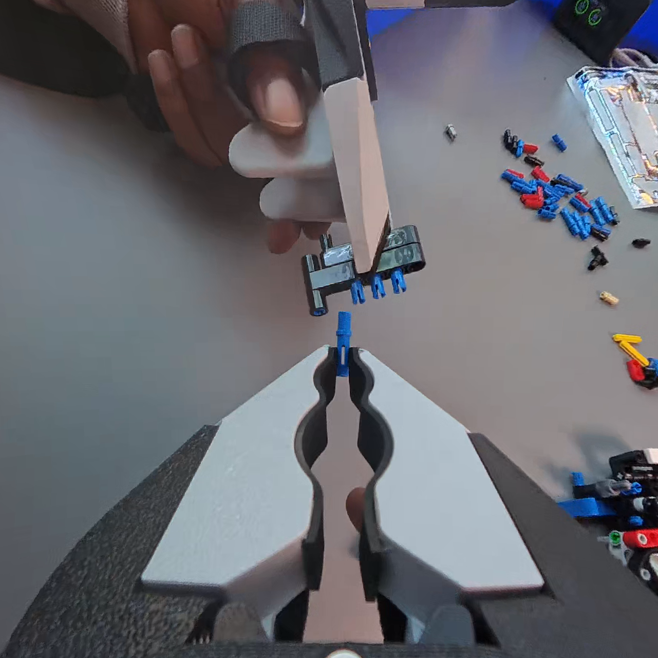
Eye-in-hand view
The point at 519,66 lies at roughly 425 millimeters from the camera.
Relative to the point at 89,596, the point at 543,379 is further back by 188 millimeters.
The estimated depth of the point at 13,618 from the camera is 129 millimeters.
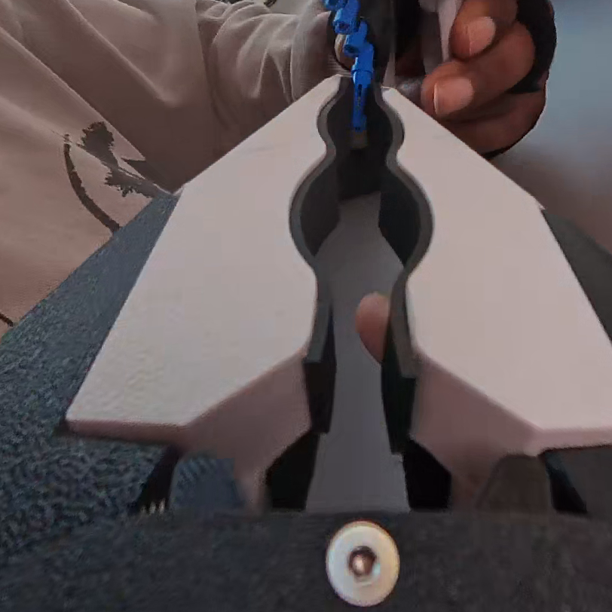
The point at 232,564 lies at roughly 58 millimeters from the camera.
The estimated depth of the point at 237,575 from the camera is 57 millimeters.
